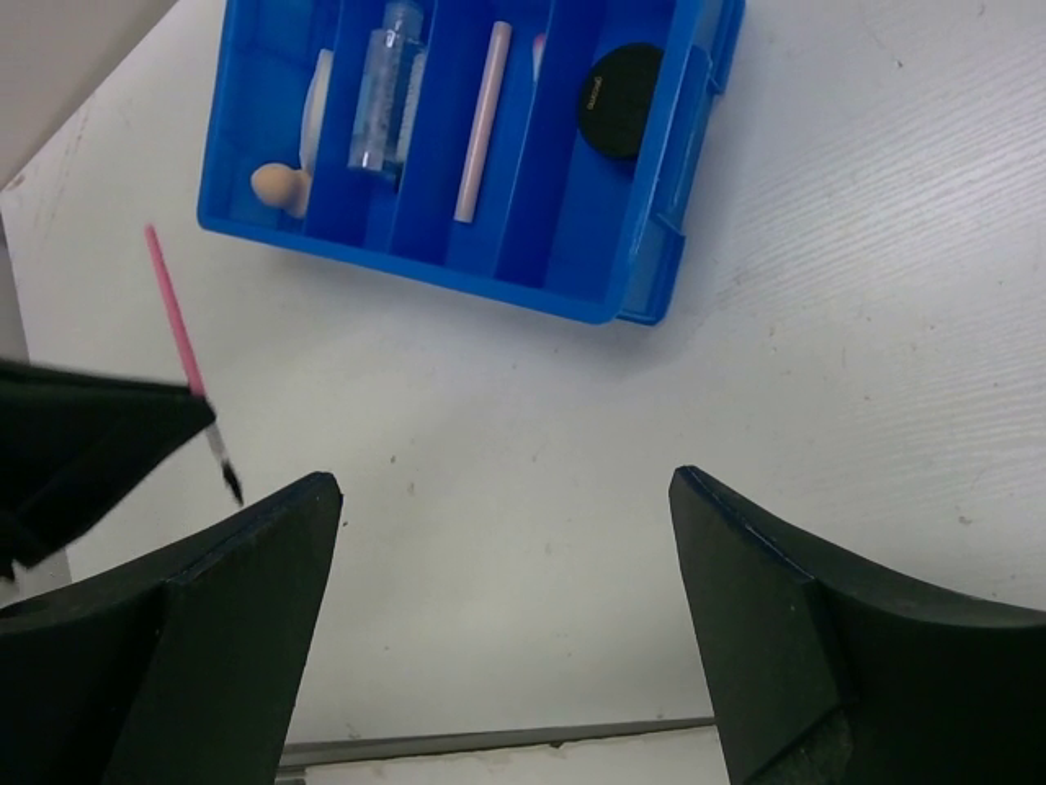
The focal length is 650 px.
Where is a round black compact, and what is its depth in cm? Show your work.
Location: (623, 100)
Opposite edges: (601, 155), (629, 44)
Size in pixels = sqrt((629 - 601)^2 + (155 - 44)^2) = 114 px
Actual size ≈ 6.2 cm
Distance from the camera = focal length * actual size / size in pixels = 650 * 6.2 / 114 = 35.4 cm
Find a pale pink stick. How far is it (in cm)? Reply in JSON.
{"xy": [481, 125], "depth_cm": 42.7}
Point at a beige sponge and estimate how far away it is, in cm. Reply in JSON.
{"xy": [275, 185], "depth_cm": 48.1}
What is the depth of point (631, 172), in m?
0.39
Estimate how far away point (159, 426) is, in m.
0.26
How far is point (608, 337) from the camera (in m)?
0.40
